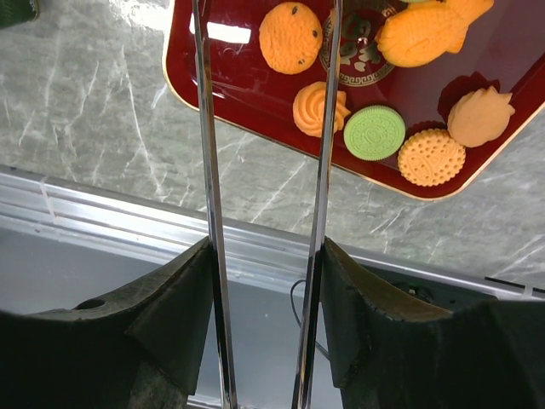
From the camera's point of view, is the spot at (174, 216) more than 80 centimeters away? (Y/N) N.
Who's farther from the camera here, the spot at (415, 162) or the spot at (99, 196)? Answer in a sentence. Out of the spot at (415, 162) and the spot at (99, 196), the one further from the camera is the spot at (99, 196).
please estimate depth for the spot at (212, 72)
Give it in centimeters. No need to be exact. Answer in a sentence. In this image, the depth of the spot at (212, 72) is roughly 24 centimeters.
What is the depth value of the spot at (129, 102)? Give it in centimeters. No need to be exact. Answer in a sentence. The camera is separated from the spot at (129, 102) by 27 centimeters.
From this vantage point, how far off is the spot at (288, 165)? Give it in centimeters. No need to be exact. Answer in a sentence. The estimated depth of the spot at (288, 165) from the camera is 29 centimeters.
